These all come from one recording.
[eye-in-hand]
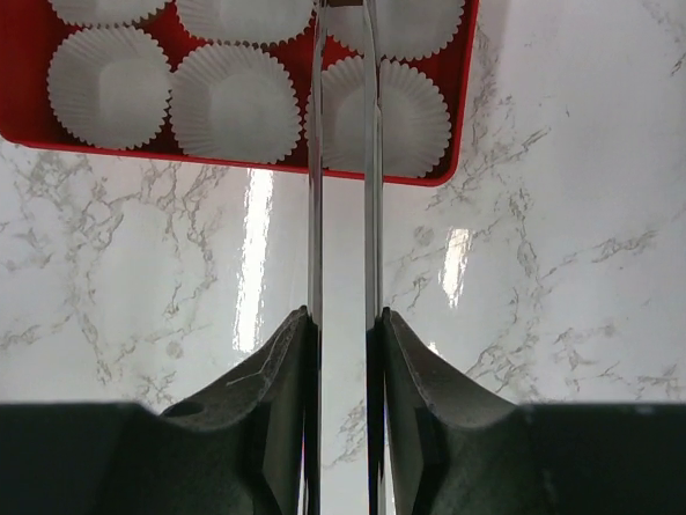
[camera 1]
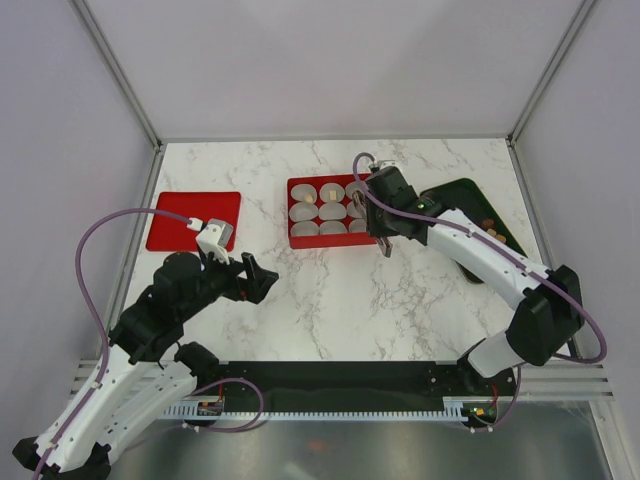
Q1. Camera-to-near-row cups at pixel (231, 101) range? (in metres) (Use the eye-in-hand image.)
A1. I'd estimate 0.276 m.

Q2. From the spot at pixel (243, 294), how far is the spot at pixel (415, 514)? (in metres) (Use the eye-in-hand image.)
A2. Roughly 0.249 m in a straight line.

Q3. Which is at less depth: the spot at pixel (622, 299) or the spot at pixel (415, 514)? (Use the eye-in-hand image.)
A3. The spot at pixel (415, 514) is in front.

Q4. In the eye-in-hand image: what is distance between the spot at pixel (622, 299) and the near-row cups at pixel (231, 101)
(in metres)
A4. Looks like 0.273 m.

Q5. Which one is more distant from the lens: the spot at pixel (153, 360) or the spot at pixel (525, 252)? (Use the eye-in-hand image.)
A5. That would be the spot at pixel (153, 360).

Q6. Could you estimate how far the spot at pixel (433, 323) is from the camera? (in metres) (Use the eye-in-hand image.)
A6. It's about 0.299 m away.

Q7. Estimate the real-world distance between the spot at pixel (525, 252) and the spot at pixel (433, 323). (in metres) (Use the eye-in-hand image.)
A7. They're about 0.074 m apart.

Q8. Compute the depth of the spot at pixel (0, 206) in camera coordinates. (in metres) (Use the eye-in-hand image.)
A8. It's 0.321 m away.

